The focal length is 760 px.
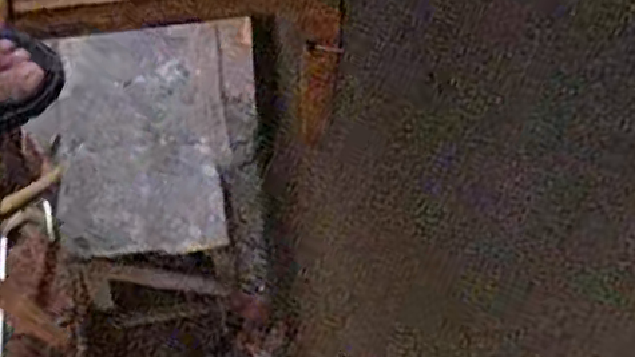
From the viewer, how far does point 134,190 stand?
1.619 meters

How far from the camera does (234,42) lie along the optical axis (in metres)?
2.584

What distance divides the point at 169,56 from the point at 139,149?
0.243 metres

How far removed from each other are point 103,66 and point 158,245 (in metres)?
0.442

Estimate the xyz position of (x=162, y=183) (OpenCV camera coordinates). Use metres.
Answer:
(-0.335, 0.011, 1.632)

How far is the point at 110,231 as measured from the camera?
1593 mm

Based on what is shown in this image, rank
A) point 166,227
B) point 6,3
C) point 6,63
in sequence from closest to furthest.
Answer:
point 6,63 → point 6,3 → point 166,227

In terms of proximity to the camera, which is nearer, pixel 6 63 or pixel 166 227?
pixel 6 63

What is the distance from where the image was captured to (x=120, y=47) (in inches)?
68.40

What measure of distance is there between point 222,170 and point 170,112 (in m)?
0.174

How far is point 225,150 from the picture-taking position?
1692 millimetres

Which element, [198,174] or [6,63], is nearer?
[6,63]

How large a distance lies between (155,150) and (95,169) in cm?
13.4

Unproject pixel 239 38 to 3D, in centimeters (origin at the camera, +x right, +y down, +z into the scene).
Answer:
(-26.5, -47.8, 259.1)

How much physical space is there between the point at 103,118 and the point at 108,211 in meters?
0.213

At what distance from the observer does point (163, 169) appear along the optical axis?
164.3 cm

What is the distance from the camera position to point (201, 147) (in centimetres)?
166.5

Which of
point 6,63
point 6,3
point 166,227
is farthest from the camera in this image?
point 166,227

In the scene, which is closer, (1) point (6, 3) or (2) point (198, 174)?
(1) point (6, 3)

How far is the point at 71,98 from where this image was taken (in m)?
1.655

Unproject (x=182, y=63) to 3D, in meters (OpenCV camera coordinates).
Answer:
(-0.310, -0.263, 1.738)

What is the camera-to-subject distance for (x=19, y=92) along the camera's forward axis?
2.206ft

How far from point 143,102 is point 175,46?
0.572 feet
